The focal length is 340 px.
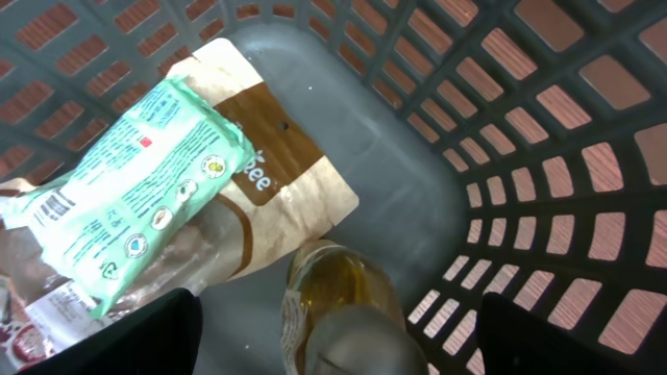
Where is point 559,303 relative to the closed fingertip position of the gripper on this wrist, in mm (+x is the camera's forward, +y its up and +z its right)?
(44, -14, 95)

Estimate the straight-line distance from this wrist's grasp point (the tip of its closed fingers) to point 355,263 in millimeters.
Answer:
25

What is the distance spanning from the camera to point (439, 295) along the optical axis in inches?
8.42

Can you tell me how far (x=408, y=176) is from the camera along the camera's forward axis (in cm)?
25.6

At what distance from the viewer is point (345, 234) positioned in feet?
0.807

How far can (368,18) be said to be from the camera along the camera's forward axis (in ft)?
0.637

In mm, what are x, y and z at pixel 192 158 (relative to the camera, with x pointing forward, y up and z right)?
(182, 16, -76)

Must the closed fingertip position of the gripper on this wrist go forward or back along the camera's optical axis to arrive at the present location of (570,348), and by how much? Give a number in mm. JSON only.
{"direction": "back", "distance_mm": 32}

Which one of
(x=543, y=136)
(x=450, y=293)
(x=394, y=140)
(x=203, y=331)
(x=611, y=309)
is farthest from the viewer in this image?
(x=394, y=140)

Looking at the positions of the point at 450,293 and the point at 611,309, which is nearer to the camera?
the point at 611,309

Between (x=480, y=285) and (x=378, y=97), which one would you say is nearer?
(x=480, y=285)

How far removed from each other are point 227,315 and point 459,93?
204 millimetres

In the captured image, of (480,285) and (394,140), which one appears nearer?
(480,285)

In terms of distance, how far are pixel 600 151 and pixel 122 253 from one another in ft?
0.758

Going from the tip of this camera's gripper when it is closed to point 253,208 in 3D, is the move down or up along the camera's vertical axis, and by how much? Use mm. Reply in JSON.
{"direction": "up", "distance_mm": 21}

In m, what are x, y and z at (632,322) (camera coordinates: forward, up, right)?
(0.113, -0.045, 0.100)

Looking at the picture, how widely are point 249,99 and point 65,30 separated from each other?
0.328ft

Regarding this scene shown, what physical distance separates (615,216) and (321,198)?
15.9cm

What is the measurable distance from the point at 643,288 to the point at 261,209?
183mm

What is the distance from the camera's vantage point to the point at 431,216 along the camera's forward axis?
0.253 m

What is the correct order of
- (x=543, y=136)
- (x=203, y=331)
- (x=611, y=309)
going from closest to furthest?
(x=611, y=309) < (x=543, y=136) < (x=203, y=331)

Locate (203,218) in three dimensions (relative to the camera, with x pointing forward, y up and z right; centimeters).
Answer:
(20.3, -1.8, -7.9)

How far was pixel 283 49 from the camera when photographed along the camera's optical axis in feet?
0.836

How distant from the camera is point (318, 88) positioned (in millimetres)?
256

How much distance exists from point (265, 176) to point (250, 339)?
11.3cm

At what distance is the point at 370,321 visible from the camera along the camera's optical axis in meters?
0.087

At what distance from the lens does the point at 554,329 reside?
70mm
